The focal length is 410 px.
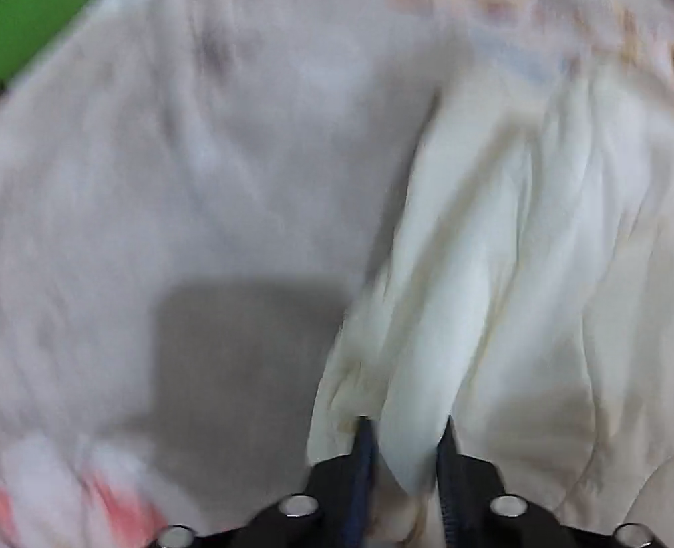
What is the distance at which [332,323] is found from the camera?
0.202 m

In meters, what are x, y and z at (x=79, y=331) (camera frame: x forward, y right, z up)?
(0.182, -0.135, -0.025)

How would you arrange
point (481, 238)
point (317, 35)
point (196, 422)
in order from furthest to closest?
1. point (317, 35)
2. point (196, 422)
3. point (481, 238)

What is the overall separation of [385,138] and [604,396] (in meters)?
0.198

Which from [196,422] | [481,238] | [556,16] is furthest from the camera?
[556,16]

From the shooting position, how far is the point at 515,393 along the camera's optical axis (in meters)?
0.151

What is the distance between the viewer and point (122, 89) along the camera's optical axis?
9.71 inches

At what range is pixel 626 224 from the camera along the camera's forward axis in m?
0.184

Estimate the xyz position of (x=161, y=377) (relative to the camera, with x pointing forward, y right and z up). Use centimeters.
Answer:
(17.7, -8.4, -4.6)

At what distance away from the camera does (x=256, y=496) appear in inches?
6.29

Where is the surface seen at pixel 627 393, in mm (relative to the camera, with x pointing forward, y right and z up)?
(161, 144, -57)

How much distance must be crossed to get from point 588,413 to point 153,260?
228mm

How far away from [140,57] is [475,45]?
0.901 feet

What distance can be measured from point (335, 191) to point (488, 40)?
0.225 meters

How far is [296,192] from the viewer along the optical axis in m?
0.232

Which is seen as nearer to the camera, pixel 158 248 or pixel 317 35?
pixel 158 248

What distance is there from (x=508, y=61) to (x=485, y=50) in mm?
22

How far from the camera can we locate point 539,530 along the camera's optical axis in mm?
58

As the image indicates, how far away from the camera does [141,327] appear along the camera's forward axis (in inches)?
7.34

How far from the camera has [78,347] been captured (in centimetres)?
17.9

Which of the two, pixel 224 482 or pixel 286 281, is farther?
pixel 286 281

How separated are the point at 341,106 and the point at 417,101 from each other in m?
0.055

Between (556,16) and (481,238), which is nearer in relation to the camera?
(481,238)
